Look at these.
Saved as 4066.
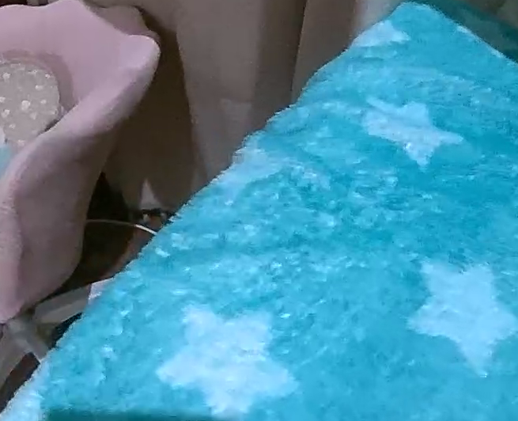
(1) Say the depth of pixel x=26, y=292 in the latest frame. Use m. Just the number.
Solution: 0.558
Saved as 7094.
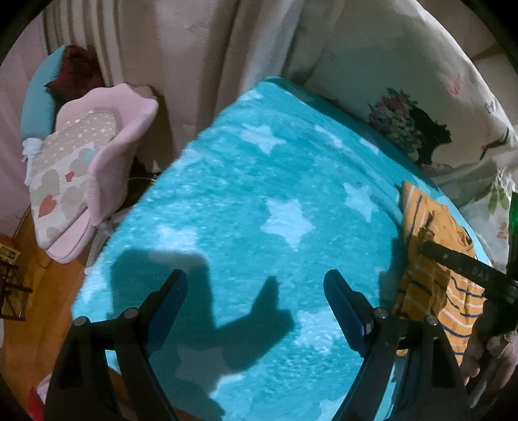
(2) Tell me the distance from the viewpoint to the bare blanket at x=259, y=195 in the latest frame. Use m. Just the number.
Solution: 0.205
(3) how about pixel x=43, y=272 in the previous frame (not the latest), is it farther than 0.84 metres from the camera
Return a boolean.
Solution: False
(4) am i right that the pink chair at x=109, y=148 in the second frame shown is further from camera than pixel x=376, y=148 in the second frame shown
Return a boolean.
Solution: True
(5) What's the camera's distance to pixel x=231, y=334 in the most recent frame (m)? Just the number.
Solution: 0.149
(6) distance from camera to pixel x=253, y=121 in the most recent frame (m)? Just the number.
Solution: 0.236
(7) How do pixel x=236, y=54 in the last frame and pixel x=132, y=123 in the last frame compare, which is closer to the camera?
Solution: pixel x=236, y=54 in the last frame
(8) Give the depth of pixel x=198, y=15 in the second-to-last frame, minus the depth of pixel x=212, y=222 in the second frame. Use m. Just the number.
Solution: 0.343
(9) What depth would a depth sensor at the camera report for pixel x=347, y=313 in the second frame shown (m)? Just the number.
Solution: 0.079
